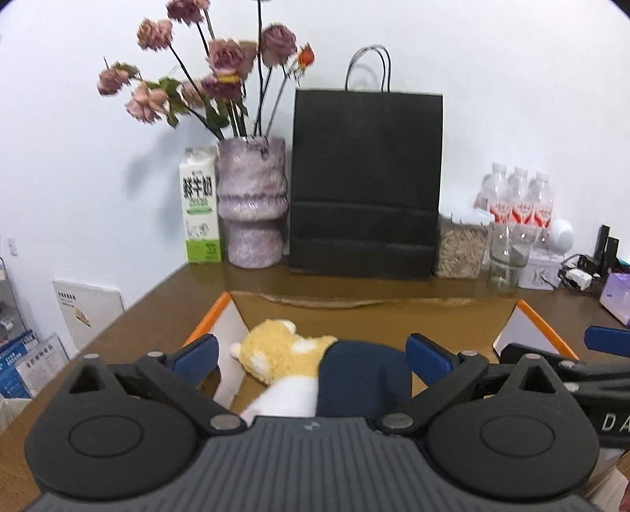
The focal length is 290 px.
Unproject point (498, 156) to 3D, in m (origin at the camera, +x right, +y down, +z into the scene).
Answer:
(0.397, -0.230, 0.510)

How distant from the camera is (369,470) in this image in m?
0.044

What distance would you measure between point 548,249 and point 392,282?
15.89 inches

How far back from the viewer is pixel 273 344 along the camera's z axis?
246 millimetres

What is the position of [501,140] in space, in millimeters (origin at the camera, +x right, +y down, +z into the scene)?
(402, -263, 496)

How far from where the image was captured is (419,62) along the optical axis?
1.529ft

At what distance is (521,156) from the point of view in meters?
0.497

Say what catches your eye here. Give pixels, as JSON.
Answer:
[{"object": "white wall plate", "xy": [12, 246]}]

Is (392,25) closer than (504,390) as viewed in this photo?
No

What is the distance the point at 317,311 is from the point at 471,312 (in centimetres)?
17.1

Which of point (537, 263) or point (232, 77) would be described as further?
point (537, 263)

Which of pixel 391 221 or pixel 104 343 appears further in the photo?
pixel 391 221

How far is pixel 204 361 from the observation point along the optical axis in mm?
124

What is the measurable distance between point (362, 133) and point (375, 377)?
39.1 centimetres

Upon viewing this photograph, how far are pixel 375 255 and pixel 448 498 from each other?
482mm

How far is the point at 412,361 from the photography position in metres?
0.129

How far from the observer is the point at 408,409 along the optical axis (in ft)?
0.213

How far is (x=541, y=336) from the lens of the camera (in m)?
0.223
